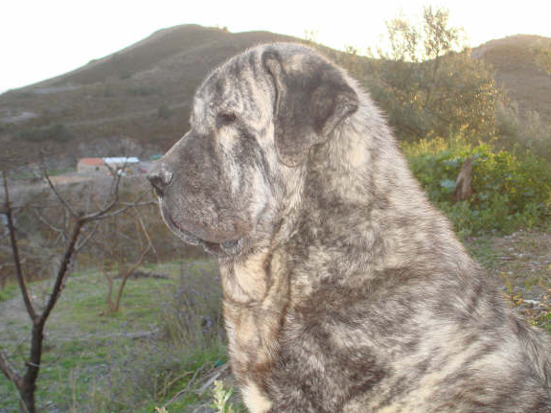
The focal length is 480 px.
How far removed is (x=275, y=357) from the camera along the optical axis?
2.05 metres

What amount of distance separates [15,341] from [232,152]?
389 inches

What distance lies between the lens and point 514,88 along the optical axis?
35482 mm

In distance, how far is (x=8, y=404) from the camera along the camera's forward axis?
7440mm

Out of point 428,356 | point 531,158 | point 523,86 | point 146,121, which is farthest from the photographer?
point 146,121

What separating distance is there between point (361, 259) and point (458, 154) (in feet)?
34.1

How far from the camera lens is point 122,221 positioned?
1750 centimetres

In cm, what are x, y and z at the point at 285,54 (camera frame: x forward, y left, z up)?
(249, -5, 79)

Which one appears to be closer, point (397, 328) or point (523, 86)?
point (397, 328)

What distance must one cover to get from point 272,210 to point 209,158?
1.34 feet

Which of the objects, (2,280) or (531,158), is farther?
(2,280)

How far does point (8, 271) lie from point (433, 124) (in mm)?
18783

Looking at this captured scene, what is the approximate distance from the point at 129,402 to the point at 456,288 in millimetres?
5052

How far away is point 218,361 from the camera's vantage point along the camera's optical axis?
5.59 meters

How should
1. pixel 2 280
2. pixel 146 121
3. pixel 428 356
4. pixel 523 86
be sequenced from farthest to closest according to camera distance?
1. pixel 146 121
2. pixel 523 86
3. pixel 2 280
4. pixel 428 356

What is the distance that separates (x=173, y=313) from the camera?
851 cm

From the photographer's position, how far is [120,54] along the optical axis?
6974 centimetres

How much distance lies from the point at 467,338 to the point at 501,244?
6.79 m

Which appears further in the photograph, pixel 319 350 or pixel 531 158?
pixel 531 158

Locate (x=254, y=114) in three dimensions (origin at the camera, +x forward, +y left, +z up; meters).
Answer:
(2.41, 0.11, 0.46)

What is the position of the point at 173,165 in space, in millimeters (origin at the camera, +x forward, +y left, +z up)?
(2363, 498, 202)

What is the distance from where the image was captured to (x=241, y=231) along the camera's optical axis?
2365 mm

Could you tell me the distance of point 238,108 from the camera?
95.3 inches
